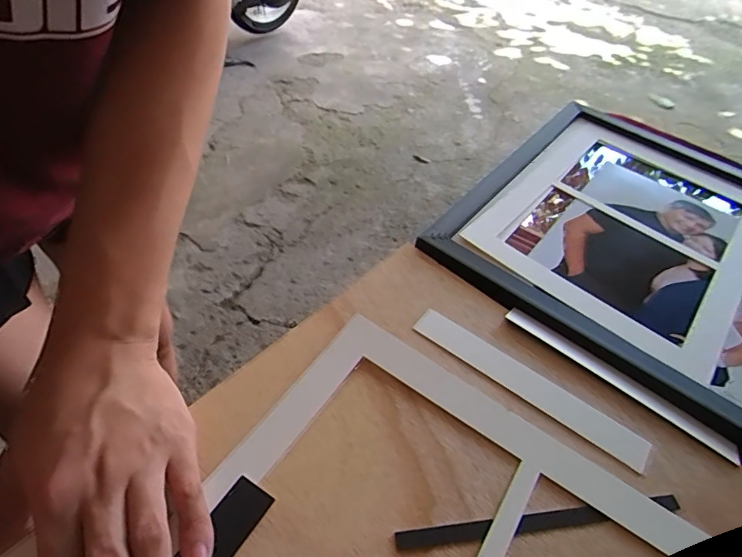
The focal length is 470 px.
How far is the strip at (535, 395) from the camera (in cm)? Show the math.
Edges: (422, 315), (648, 460)
Actual size ≈ 18.9 cm
Size in the image = √((648 - 422)² + (460 - 315)²) = 269 px
Depth = focal length · actual size / size in the image = 470 · 18.9 / 269 = 33.0 cm
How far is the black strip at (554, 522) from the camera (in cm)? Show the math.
Edges: (395, 544), (679, 503)
Actual size ≈ 16.8 cm
Size in the image = √((679 - 395)² + (544 - 503)²) = 287 px
Depth = focal length · actual size / size in the image = 470 · 16.8 / 287 = 27.5 cm
